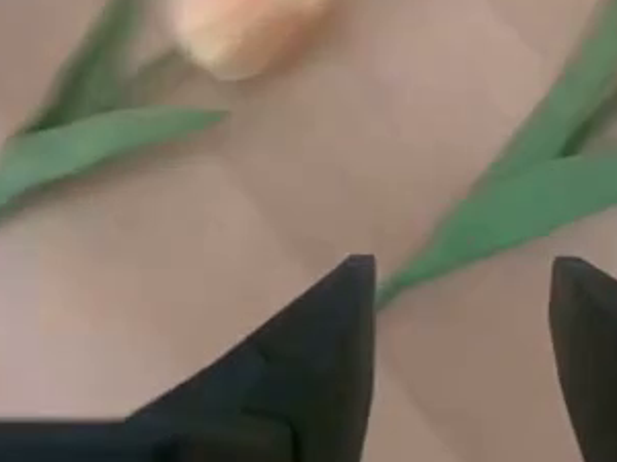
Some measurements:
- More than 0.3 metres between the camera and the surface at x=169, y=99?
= no
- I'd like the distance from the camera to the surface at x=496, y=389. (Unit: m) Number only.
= 0.190
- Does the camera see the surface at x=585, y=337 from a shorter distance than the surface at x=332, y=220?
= yes
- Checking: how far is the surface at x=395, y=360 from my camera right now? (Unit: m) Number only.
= 0.195
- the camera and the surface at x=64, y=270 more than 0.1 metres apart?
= yes
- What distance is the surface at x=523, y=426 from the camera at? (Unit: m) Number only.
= 0.189
